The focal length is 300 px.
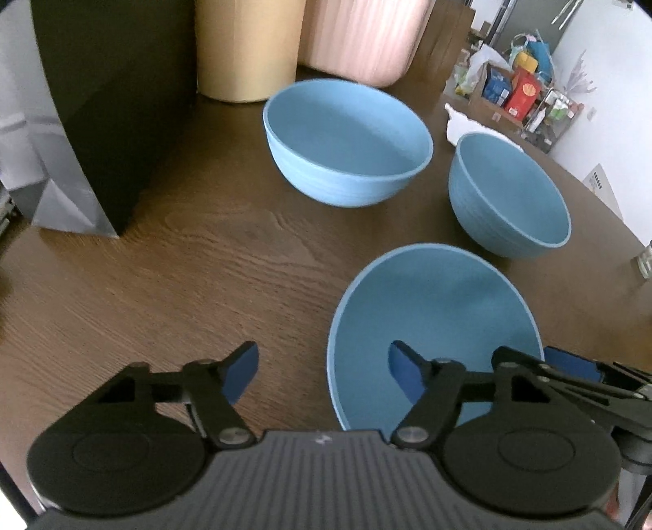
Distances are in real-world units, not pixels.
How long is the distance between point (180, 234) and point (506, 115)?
1865 mm

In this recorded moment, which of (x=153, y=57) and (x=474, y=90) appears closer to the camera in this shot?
(x=153, y=57)

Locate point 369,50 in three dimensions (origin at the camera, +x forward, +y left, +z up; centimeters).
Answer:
(33.5, -6.3, 30.5)

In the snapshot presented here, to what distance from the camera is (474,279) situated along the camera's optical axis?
195mm

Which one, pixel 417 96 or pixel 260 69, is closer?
pixel 260 69

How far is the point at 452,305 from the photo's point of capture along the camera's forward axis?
20.7 cm

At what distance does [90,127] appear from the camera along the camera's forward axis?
14.6 centimetres

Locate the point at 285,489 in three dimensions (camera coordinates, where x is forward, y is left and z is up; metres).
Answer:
(0.043, 0.007, -0.038)

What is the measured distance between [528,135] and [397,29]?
184.3 cm

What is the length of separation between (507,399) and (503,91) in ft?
6.356

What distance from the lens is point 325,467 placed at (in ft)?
0.159

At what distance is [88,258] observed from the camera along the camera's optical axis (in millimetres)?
212

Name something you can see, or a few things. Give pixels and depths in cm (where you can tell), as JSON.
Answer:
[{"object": "glass", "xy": [644, 261]}, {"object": "black paper bag", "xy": [102, 122], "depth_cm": 15.9}, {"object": "table", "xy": [163, 285], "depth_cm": 21.6}]

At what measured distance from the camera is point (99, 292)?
0.202m

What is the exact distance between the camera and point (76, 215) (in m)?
0.199

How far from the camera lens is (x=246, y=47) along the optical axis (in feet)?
0.895

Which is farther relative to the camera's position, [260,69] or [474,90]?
[474,90]

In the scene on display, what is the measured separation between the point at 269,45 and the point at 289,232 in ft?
0.777
